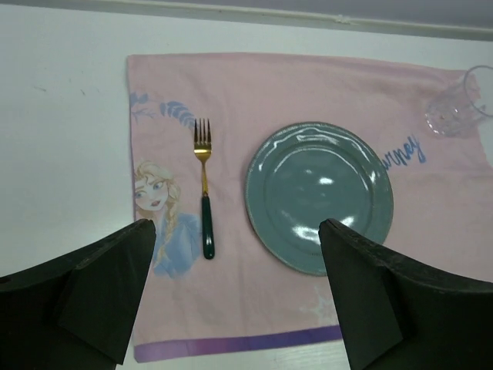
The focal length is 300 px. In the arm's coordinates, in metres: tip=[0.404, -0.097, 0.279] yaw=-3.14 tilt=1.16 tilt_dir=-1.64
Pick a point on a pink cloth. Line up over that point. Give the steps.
Pink cloth: at (239, 294)
Spot straight below the gripper: (213, 253)
Error right in the picture ≈ 0.035 m
Error up in the picture ≈ -0.052 m
Picture right, in the arm's axes = (cos(yaw), sin(yaw)) = (cos(-3.14), sin(-3.14)) = (-1.000, -0.002)
Picture up, in the arm's axes = (-sin(yaw), cos(yaw)) = (0.002, -1.000)
Move = error right * picture right + error up * picture up = 0.035 * (-1.000, -0.002) + (-0.052) * (0.002, -1.000) = (-0.035, 0.052) m
Target = tip + move = (0.404, -0.097) + (-0.035, 0.052) = (0.369, -0.045) m
Distance to move = sqrt((-0.035)^2 + 0.052^2) = 0.063 m
Already lined up (within 0.02 m)? 0.063 >= 0.02, so no
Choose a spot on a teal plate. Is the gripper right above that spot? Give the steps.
Teal plate: at (313, 173)
Spot straight below the gripper: (213, 253)
Error right in the picture ≈ 0.141 m
Error up in the picture ≈ 0.116 m
Picture right, in the arm's axes = (cos(yaw), sin(yaw)) = (cos(-3.14), sin(-3.14)) = (-1.000, -0.002)
Picture up, in the arm's axes = (-sin(yaw), cos(yaw)) = (0.002, -1.000)
Move = error right * picture right + error up * picture up = 0.141 * (-1.000, -0.002) + 0.116 * (0.002, -1.000) = (-0.141, -0.116) m
Target = tip + move = (0.404, -0.097) + (-0.141, -0.116) = (0.263, -0.213) m
Distance to move = sqrt((-0.141)^2 + (-0.116)^2) = 0.183 m
Lined up (within 0.02 m)? 0.183 >= 0.02, so no
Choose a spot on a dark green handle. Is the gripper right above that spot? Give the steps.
Dark green handle: at (208, 235)
Spot straight below the gripper: (213, 253)
Error right in the picture ≈ -0.008 m
Error up in the picture ≈ 0.024 m
Picture right, in the arm's axes = (cos(yaw), sin(yaw)) = (cos(-3.14), sin(-3.14)) = (-1.000, -0.002)
Picture up, in the arm's axes = (-sin(yaw), cos(yaw)) = (0.002, -1.000)
Move = error right * picture right + error up * picture up = -0.008 * (-1.000, -0.002) + 0.024 * (0.002, -1.000) = (0.008, -0.024) m
Target = tip + move = (0.404, -0.097) + (0.008, -0.024) = (0.412, -0.121) m
Distance to move = sqrt(0.008^2 + (-0.024)^2) = 0.025 m
Lined up (within 0.02 m)? 0.025 >= 0.02, so no
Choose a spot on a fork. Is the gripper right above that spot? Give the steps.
Fork: at (202, 144)
Spot straight below the gripper: (213, 253)
Error right in the picture ≈ -0.020 m
Error up in the picture ≈ 0.151 m
Picture right, in the arm's axes = (cos(yaw), sin(yaw)) = (cos(-3.14), sin(-3.14)) = (-1.000, -0.002)
Picture up, in the arm's axes = (-sin(yaw), cos(yaw)) = (0.002, -1.000)
Move = error right * picture right + error up * picture up = -0.020 * (-1.000, -0.002) + 0.151 * (0.002, -1.000) = (0.020, -0.151) m
Target = tip + move = (0.404, -0.097) + (0.020, -0.151) = (0.424, -0.248) m
Distance to move = sqrt(0.020^2 + (-0.151)^2) = 0.152 m
Lined up (within 0.02 m)? 0.152 >= 0.02, so no
